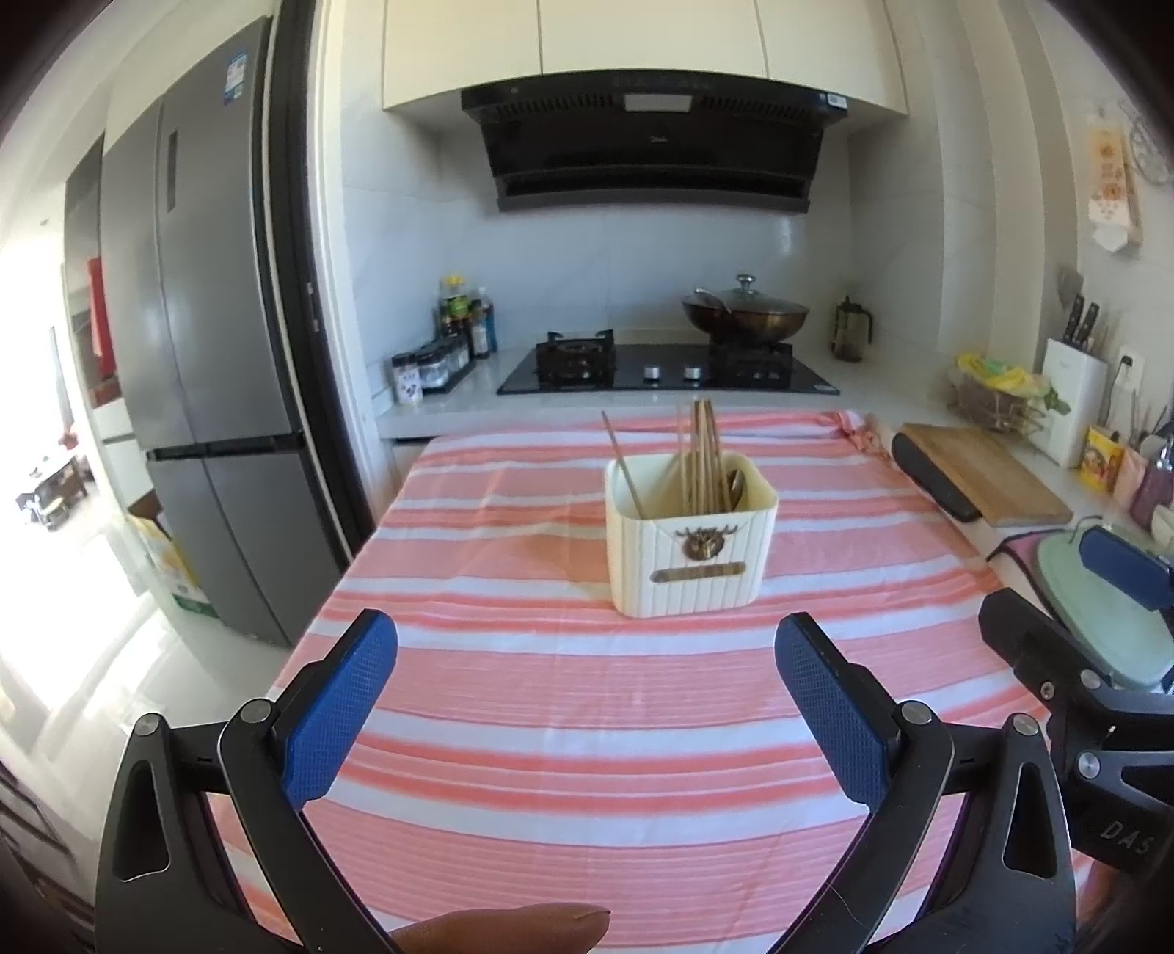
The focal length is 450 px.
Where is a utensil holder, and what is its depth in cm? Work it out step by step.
Pixel: (670, 564)
Opposite edges: (607, 537), (772, 531)
Size in the image = sqrt((772 - 607)^2 + (537 - 531)^2) = 165 px
Physical size: about 15.8 cm
Depth = focal length * physical size / size in the image = 450 * 15.8 / 165 = 43.1 cm
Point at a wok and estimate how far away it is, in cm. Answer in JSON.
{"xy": [743, 316], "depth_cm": 88.3}
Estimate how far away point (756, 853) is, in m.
0.223
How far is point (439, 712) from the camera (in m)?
0.352
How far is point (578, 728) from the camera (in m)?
0.339
